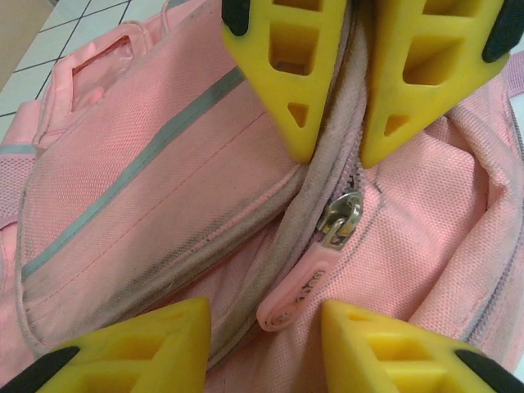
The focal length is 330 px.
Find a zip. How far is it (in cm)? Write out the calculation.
Position in the image: (286, 302)
Edge pixels: (267, 330), (359, 193)
Span in the image = √((359 − 267)² + (330 − 193)²) = 165 px
True span ≈ 4.5 cm
Distance = focal length × true span ÷ span in the image = 330 × 4.5 ÷ 165 = 9.0 cm
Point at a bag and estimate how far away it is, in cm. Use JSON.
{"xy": [157, 194], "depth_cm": 13.7}
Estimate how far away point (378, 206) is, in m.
0.090
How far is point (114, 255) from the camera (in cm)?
14.0
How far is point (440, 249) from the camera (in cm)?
8.7
